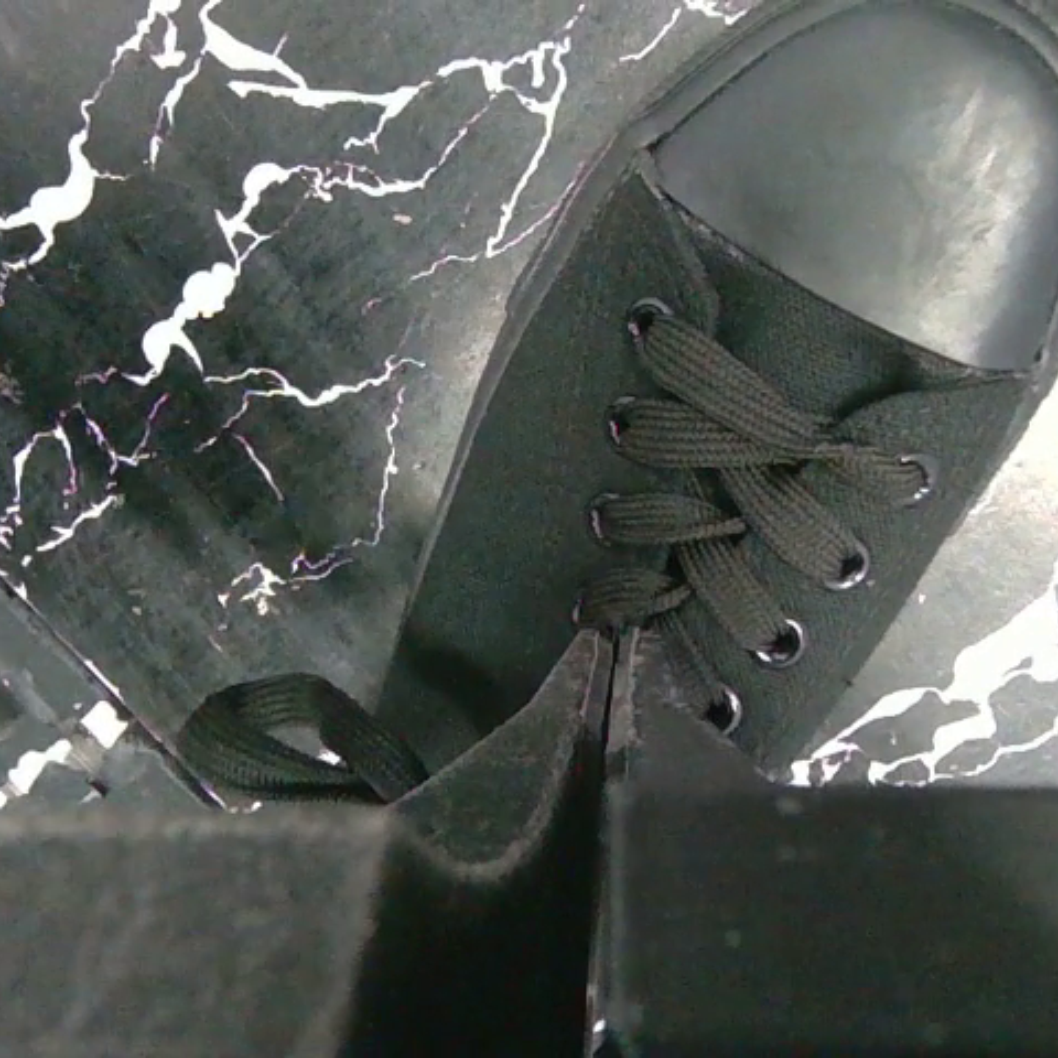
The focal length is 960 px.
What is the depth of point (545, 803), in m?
0.08
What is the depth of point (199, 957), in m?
0.03
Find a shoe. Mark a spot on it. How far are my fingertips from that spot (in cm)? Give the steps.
Where the fingertips would meet: at (614, 652), depth ≈ 14.9 cm
Shoe: at (796, 298), depth ≈ 14.6 cm
Forward = object depth - fingertip depth = 14.6 - 14.9 = -0.3 cm
Right of the fingertips ≈ 2.8 cm
Down from the fingertips ≈ -5.4 cm
Total distance = sqrt(forward^2 + right^2 + down^2) = sqrt((-0.3)^2 + 2.8^2 + (-5.4)^2) = 6.1 cm
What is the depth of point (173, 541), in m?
0.22
